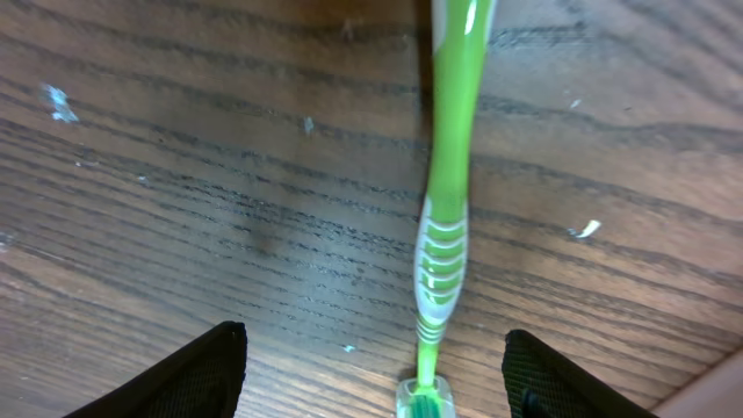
the toothbrush @ 445,209 depth from viewpoint: 10 centimeters
fingertip-to-toothbrush @ 445,209 lateral offset: right by 2 centimeters
up/down move to align with the toothbrush @ 445,209 (tool frame): up by 3 centimeters
